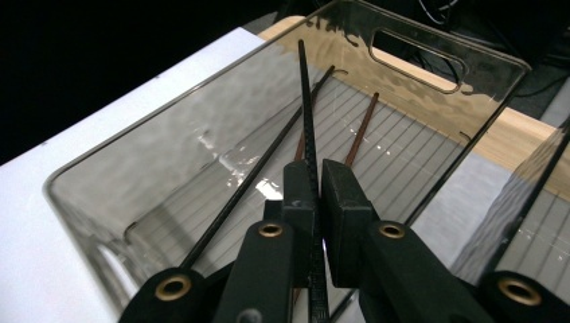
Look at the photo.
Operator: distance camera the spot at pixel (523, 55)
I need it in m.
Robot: 1.146 meters.
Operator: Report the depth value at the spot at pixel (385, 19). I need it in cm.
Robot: 23.6 centimeters.
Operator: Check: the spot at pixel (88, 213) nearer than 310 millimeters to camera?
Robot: Yes.
